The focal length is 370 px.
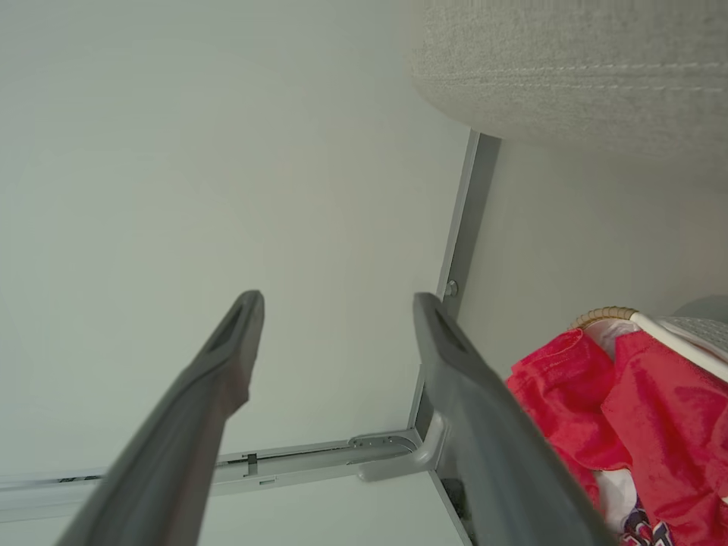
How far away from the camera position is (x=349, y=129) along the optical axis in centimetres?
63.4

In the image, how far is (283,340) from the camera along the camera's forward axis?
77.8cm

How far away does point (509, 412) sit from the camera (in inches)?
2.86

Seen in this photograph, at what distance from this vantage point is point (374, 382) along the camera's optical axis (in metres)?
0.898

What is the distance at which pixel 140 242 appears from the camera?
1.972ft

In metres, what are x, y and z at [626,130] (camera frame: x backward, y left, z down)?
(-0.180, -0.120, -0.066)

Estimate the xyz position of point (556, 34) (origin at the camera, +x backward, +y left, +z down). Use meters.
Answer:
(-0.174, -0.087, -0.108)

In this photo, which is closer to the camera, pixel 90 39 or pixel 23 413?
pixel 90 39

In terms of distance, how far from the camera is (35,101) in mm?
473

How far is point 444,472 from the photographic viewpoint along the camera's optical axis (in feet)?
2.946

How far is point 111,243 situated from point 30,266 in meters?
0.136

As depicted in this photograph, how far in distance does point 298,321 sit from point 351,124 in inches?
15.66

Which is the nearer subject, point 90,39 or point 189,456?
point 189,456

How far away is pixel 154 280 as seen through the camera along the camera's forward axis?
63.5cm

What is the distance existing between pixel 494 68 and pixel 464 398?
0.216 meters

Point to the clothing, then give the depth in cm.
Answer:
(660,425), 32.5 cm

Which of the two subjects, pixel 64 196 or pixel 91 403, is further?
pixel 91 403

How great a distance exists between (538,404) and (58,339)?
0.771m
